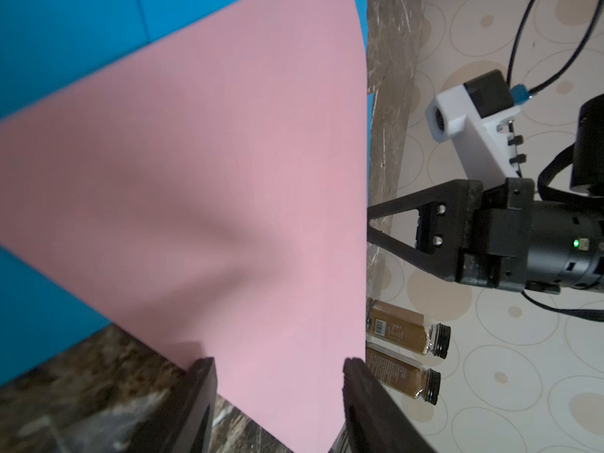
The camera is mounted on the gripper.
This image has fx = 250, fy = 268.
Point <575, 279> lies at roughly 17.3 centimeters from the camera.
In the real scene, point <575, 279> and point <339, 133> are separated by 16.8 centimeters, point to point.
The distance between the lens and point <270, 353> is 13.3 centimeters.
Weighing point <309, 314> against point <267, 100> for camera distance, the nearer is point <267, 100>.
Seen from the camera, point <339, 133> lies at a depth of 16.8 centimeters.
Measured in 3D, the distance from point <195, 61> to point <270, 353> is 12.5 centimeters.
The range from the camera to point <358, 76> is 18.6 centimeters.
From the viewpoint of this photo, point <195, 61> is 7.1 centimeters away.
